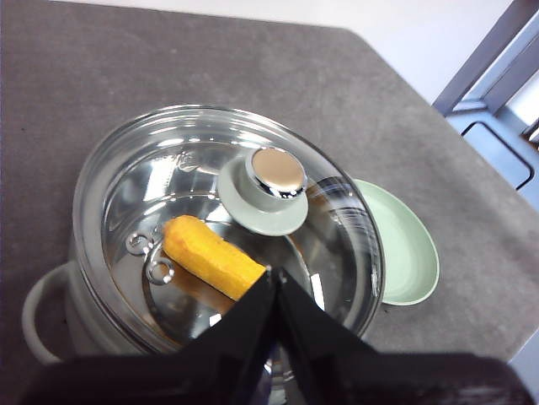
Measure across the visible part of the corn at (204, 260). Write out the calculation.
Actual span ≈ 4.0 cm
Endpoints: (194, 275), (222, 238)
Apparent span = √((222 - 194)² + (275 - 238)²) = 46 px
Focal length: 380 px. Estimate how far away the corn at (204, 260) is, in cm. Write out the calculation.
Depth = focal length · actual span / apparent span = 380 · 4.0 / 46 = 33.0 cm
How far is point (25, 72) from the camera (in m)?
0.500
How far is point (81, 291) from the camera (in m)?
0.237
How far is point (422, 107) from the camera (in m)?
0.916
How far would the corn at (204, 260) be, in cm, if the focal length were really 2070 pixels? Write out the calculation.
Depth = focal length · actual span / apparent span = 2070 · 4.0 / 46 = 180.0 cm
